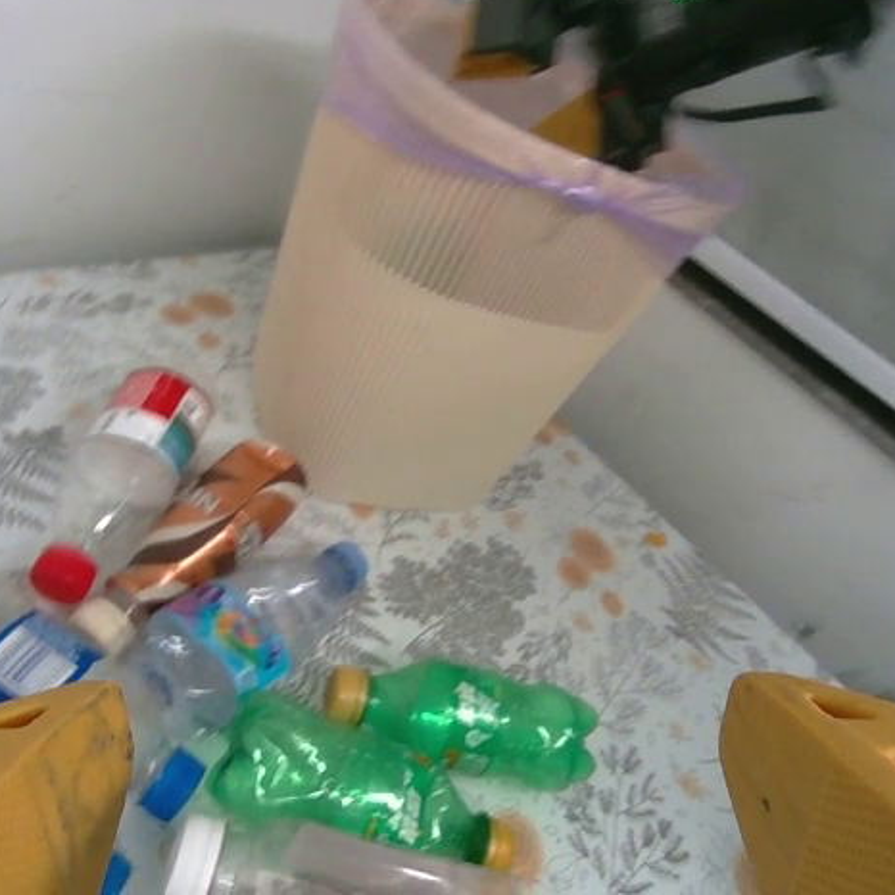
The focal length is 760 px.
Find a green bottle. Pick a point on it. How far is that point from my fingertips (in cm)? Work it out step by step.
Where the fingertips would meet: at (425, 716), depth ≈ 9.3 cm
Green bottle: at (471, 721), depth ≈ 40.9 cm
Forward = object depth - fingertip depth = 40.9 - 9.3 = 31.6 cm
Right of the fingertips ≈ 3.1 cm
Down from the fingertips ≈ 12.1 cm
Total distance = sqrt(forward^2 + right^2 + down^2) = sqrt(31.6^2 + 3.1^2 + 12.1^2) = 34.0 cm
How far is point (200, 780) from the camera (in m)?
0.358
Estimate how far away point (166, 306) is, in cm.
65.4
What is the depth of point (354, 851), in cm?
33.7
